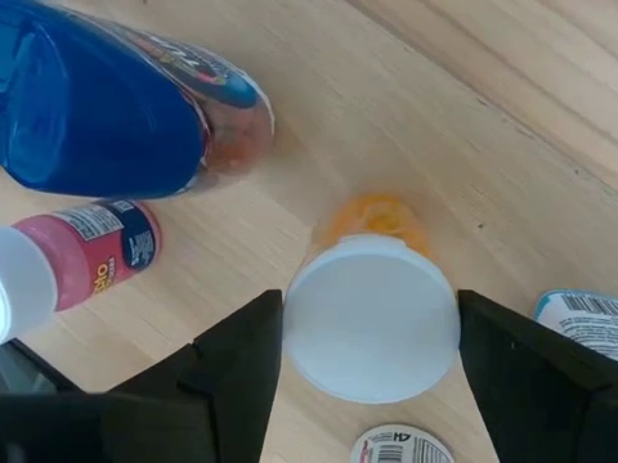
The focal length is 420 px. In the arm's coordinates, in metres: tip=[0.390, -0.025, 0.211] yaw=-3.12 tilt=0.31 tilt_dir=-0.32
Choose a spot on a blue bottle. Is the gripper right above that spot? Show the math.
Blue bottle: at (80, 104)
Spot straight below the gripper: (372, 305)
Gap right in the image ≈ -0.060 m
Gap up in the image ≈ 0.049 m
Image right, in the arm's axes = (cos(yaw), sin(yaw)) = (cos(-3.12), sin(-3.12)) = (-1.000, -0.022)
Image up, in the arm's axes = (-sin(yaw), cos(yaw)) = (0.022, -1.000)
Move = gap right × image right + gap up × image up = -0.060 × (-1.000, -0.022) + 0.049 × (0.022, -1.000) = (0.061, -0.048) m
Goal = tip + move = (0.390, -0.025) + (0.061, -0.048) = (0.451, -0.073) m
Distance to move = √(0.061² + (-0.048)²) = 0.078 m
Lined up (within 0.02 m)? 0.078 ≥ 0.02, so no
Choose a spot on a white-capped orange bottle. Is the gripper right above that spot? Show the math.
White-capped orange bottle: at (370, 215)
Spot straight below the gripper: (372, 305)
Gap right in the image ≈ -0.011 m
Gap up in the image ≈ 0.013 m
Image right, in the arm's axes = (cos(yaw), sin(yaw)) = (cos(-3.12), sin(-3.12)) = (-1.000, -0.022)
Image up, in the arm's axes = (-sin(yaw), cos(yaw)) = (0.022, -1.000)
Move = gap right × image right + gap up × image up = -0.011 × (-1.000, -0.022) + 0.013 × (0.022, -1.000) = (0.011, -0.013) m
Goal = tip + move = (0.390, -0.025) + (0.011, -0.013) = (0.401, -0.038) m
Distance to move = √(0.011² + (-0.013)²) = 0.017 m
Lined up (within 0.02 m)? 0.017 < 0.02, so yes
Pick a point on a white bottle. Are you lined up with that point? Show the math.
White bottle: at (613, 331)
Spot straight below the gripper: (372, 305)
Gap right in the image ≈ 0.069 m
Gap up in the image ≈ -0.016 m
Image right, in the arm's axes = (cos(yaw), sin(yaw)) = (cos(-3.12), sin(-3.12)) = (-1.000, -0.022)
Image up, in the arm's axes = (-sin(yaw), cos(yaw)) = (0.022, -1.000)
Move = gap right × image right + gap up × image up = 0.069 × (-1.000, -0.022) + (-0.016) × (0.022, -1.000) = (-0.069, 0.014) m
Goal = tip + move = (0.390, -0.025) + (-0.069, 0.014) = (0.321, -0.011) m
Distance to move = √((-0.069)² + 0.014²) = 0.070 m
Lined up (within 0.02 m)? 0.070 ≥ 0.02, so no
